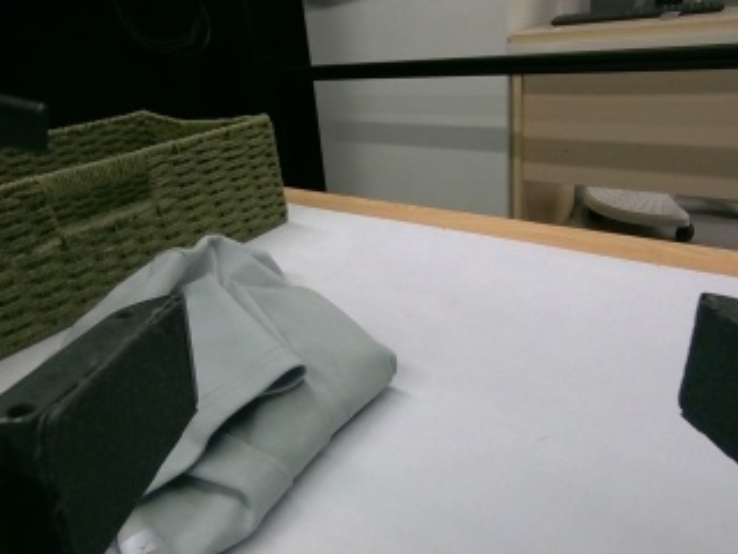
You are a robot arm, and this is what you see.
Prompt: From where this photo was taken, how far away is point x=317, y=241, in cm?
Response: 51.5

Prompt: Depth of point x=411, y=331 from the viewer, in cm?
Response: 34.8

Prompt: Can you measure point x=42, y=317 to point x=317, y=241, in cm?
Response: 24.2

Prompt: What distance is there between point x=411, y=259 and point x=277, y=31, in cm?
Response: 131.5

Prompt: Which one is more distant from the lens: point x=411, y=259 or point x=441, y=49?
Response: point x=441, y=49

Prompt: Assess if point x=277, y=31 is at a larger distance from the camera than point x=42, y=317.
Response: Yes.

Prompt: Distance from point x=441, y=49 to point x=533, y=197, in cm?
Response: 55.1

